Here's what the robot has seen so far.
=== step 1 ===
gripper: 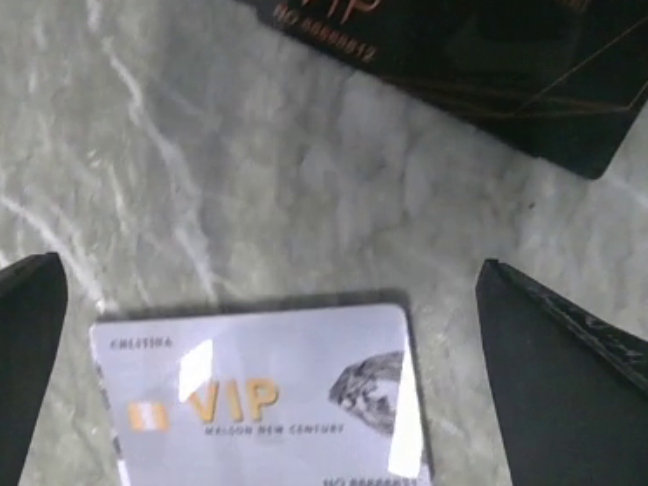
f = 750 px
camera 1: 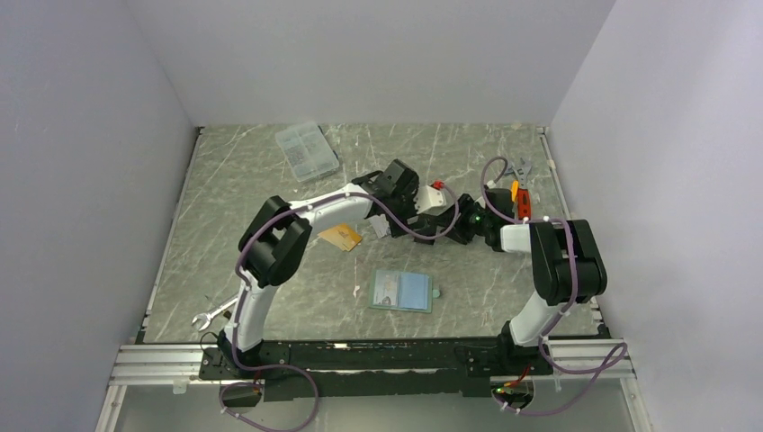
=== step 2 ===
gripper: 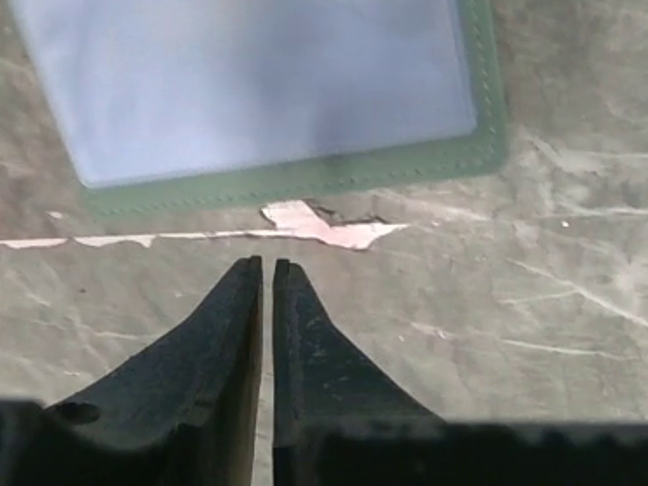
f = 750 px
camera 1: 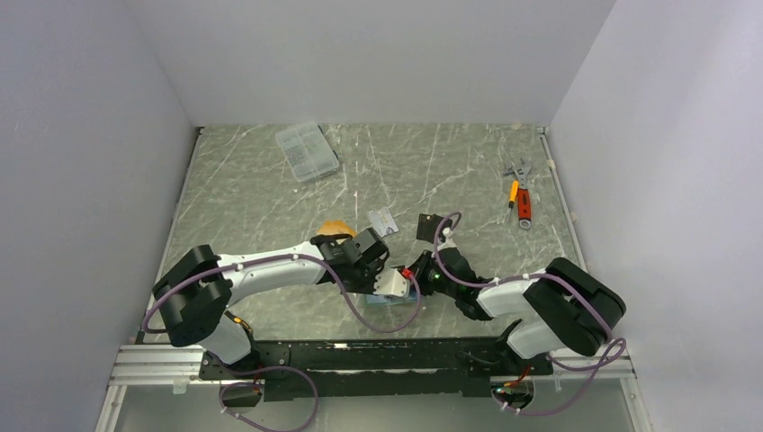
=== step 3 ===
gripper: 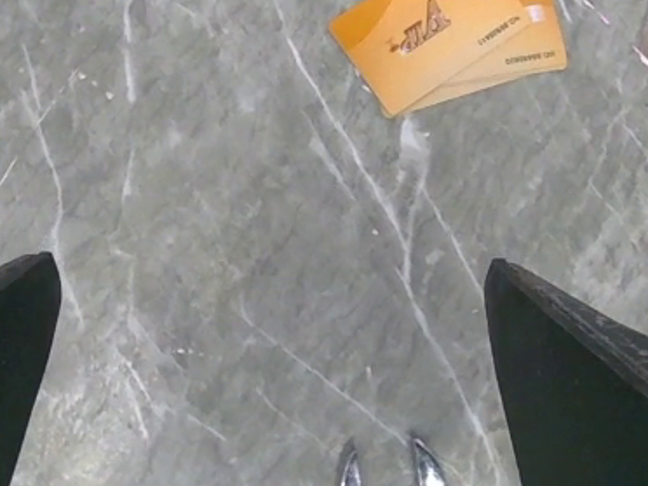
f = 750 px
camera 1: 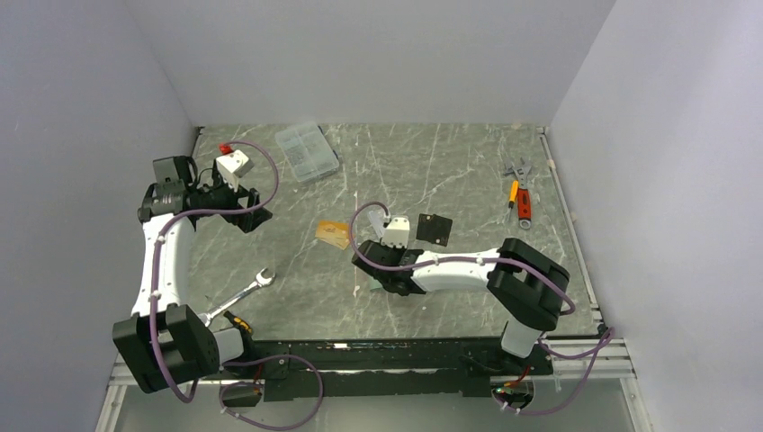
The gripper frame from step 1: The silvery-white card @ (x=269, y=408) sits 20cm from the camera.
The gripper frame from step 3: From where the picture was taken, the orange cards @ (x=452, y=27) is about 35cm away.
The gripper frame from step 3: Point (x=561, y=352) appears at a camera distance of 11cm.
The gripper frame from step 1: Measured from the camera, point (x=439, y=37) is 16cm away.
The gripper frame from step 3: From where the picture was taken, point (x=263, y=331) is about 34cm away.
